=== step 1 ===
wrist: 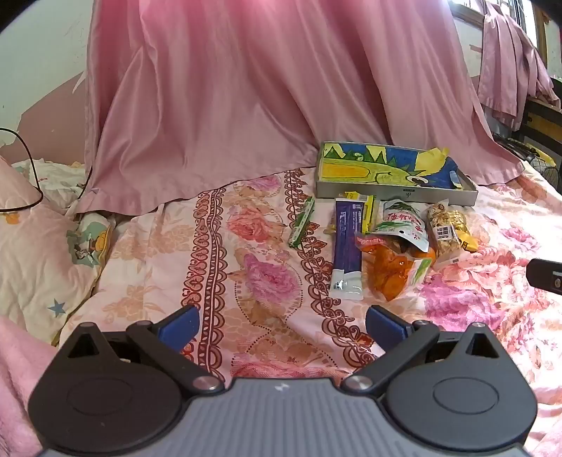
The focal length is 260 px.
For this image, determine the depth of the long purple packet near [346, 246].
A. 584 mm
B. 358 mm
B
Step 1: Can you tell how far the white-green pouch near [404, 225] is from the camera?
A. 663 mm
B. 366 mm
B
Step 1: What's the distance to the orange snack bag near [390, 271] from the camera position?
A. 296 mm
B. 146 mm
A
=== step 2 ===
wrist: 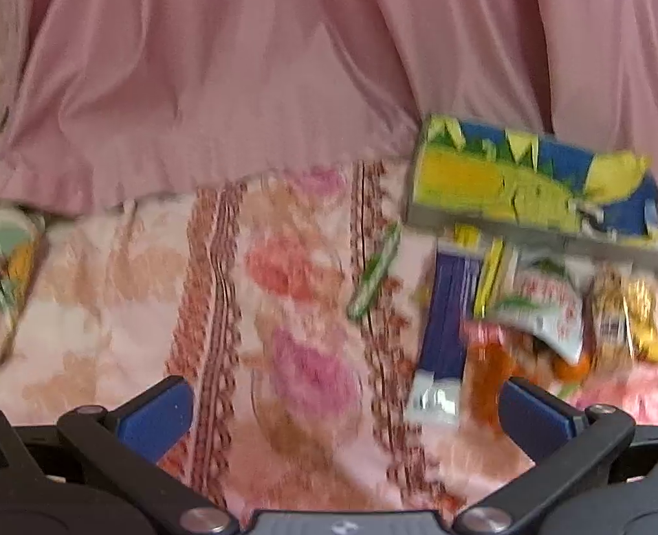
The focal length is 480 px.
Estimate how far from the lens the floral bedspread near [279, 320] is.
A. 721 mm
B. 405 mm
B
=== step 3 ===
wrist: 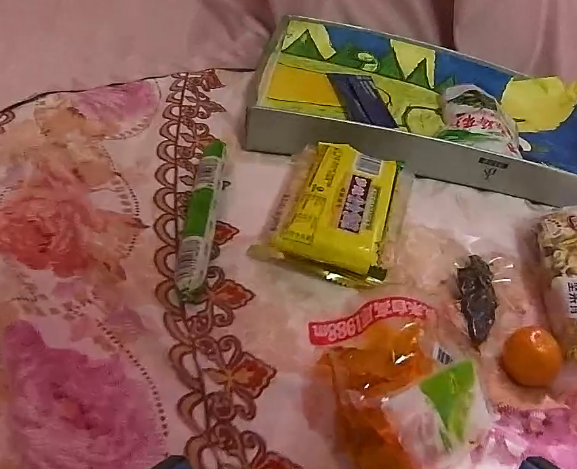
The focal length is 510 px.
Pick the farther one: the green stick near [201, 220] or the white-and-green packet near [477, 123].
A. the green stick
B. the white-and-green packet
B
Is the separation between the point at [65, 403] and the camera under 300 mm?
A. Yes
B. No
A
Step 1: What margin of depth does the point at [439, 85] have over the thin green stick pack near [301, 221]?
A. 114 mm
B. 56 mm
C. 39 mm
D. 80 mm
A
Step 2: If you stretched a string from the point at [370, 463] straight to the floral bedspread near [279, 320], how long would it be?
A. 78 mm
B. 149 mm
B
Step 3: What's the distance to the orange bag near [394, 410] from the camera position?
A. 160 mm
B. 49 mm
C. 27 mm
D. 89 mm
A
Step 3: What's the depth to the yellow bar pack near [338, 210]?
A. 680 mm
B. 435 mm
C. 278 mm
C
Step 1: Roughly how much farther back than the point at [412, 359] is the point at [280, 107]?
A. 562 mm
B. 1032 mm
A
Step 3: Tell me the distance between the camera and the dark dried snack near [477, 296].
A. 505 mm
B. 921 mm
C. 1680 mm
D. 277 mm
D
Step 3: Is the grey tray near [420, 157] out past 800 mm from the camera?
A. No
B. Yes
A
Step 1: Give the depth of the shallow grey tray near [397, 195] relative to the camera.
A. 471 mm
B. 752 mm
A
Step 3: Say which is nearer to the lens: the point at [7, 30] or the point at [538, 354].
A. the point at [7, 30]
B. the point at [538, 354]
B
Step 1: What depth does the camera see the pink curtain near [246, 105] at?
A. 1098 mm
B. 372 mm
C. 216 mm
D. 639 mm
D
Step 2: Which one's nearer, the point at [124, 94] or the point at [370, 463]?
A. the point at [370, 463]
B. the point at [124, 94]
A
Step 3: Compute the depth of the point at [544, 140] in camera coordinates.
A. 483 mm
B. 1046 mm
A
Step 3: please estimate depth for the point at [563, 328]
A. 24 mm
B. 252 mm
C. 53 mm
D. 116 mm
B
